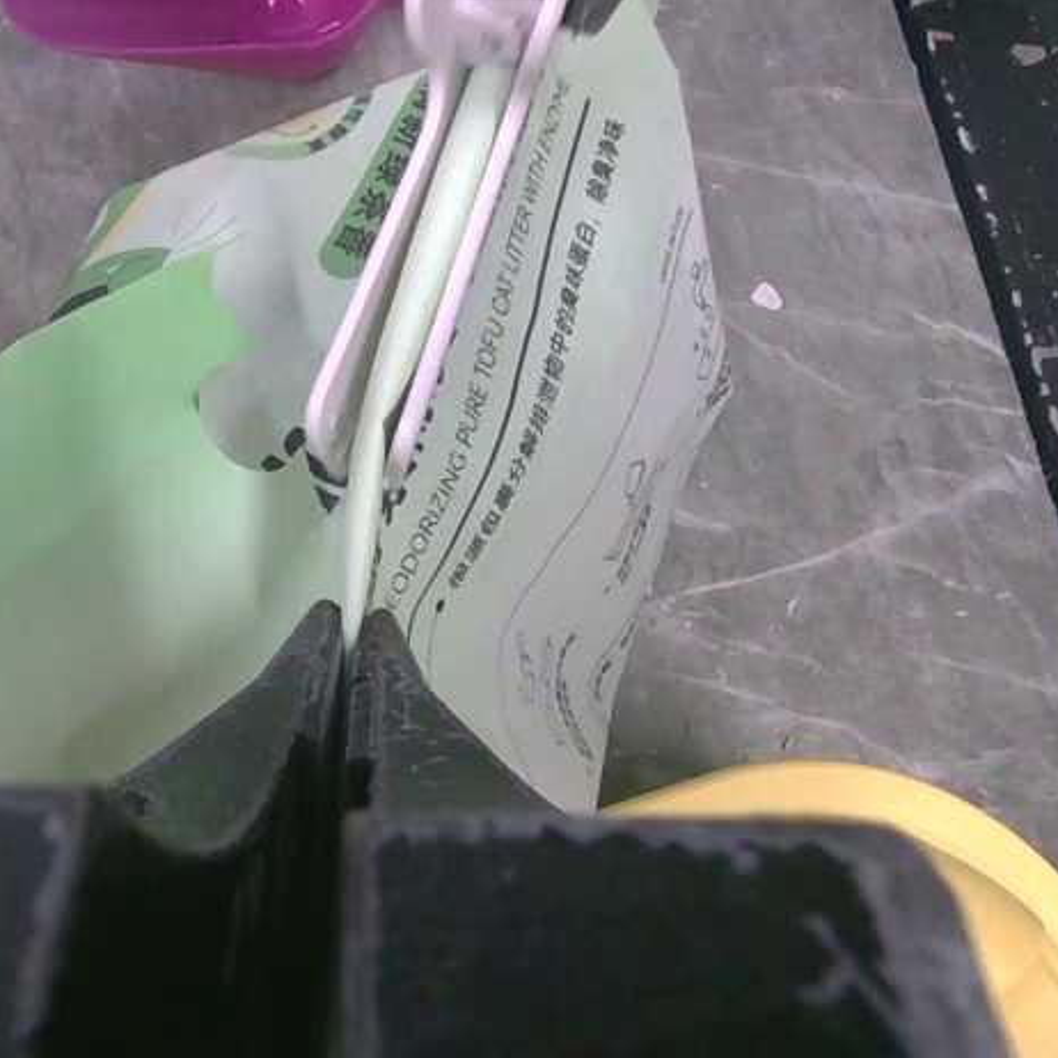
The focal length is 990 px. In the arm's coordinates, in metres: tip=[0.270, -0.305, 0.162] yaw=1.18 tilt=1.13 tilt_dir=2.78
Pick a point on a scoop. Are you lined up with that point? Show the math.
Scoop: at (262, 17)
Going straight down, the gripper lands at: (402, 697)
Offset right in the image: about -0.049 m
Offset up in the image: about 0.223 m
Image right, in the arm's axes = (cos(yaw), sin(yaw)) = (cos(1.18), sin(1.18)) = (0.381, 0.925)
Image up, in the arm's axes = (-sin(yaw), cos(yaw)) = (-0.925, 0.381)
Move = offset right * image right + offset up * image up = -0.049 * (0.381, 0.925) + 0.223 * (-0.925, 0.381) = (-0.225, 0.040) m
Goal = tip + move = (0.270, -0.305) + (-0.225, 0.040) = (0.045, -0.265) m
Length of the move = sqrt((-0.225)^2 + 0.040^2) = 0.229 m
Lined up (within 0.02 m)? 0.229 >= 0.02, so no
